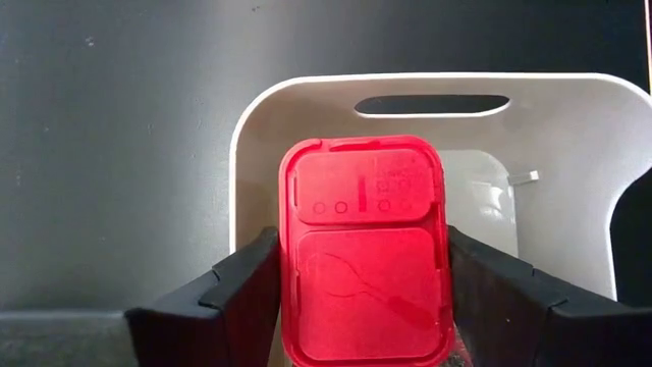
Is it more than 8 in from the camera to point (x=547, y=93)? (Y/N)
N

Could you tell me how far apart point (x=109, y=292) and point (x=266, y=271) really are (inches)? Round it.
6 in

So how far away from us is point (x=266, y=271) in this picture (inches)? Round it.
3 in

Not the pixel distance, the real one: how far is point (x=412, y=170) from point (x=86, y=275) (inches)? Round it.
7 in

What's the depth to point (x=109, y=292) (inches)? Round it.
7 in

Of point (x=86, y=275) and point (x=412, y=170), which sits deeper in the scene?
point (x=86, y=275)

